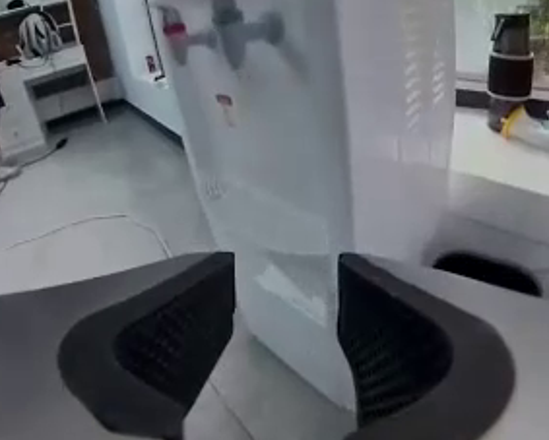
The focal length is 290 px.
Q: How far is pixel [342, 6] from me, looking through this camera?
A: About 0.5 feet.
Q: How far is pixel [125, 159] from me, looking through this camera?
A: About 5.5 feet.
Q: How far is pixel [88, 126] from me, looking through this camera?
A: About 7.9 feet.
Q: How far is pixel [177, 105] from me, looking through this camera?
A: About 1.2 feet.
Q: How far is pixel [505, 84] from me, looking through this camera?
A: About 1.5 feet.
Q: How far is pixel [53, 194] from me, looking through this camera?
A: About 4.8 feet.
